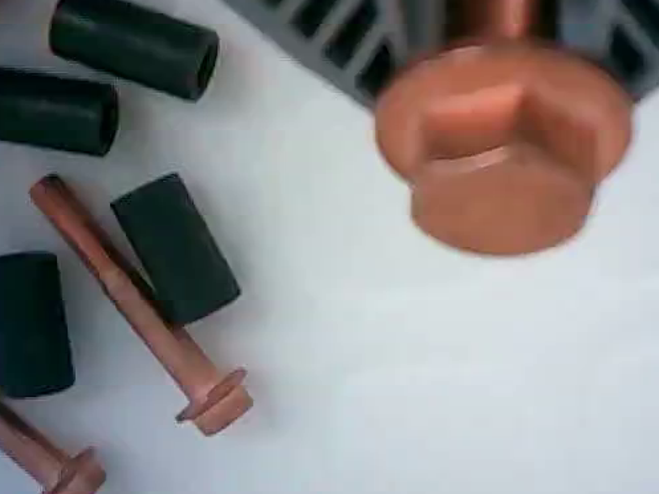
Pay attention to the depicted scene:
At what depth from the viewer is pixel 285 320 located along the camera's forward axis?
25.2 centimetres

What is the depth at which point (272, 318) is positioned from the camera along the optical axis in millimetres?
251

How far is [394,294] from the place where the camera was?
256 millimetres

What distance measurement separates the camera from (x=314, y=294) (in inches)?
9.96

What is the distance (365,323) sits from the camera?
254 millimetres

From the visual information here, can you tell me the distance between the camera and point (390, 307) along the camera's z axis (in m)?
0.255
